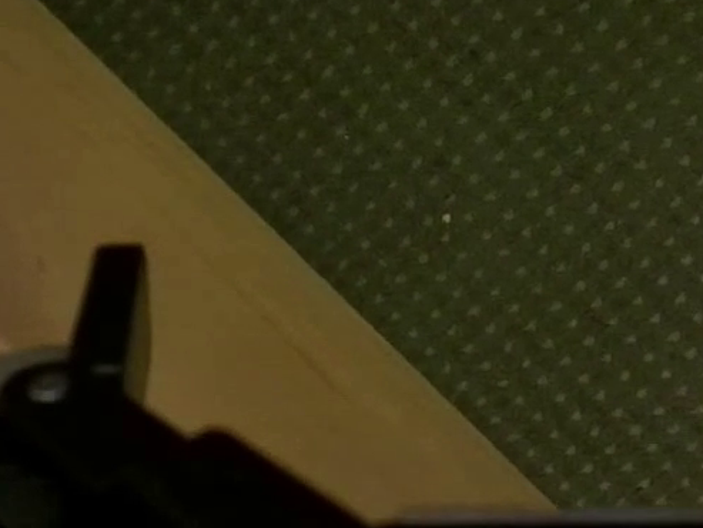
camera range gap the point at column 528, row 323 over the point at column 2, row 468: 80cm
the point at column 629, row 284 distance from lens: 90cm
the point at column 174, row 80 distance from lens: 86cm
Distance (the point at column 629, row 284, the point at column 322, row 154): 27cm
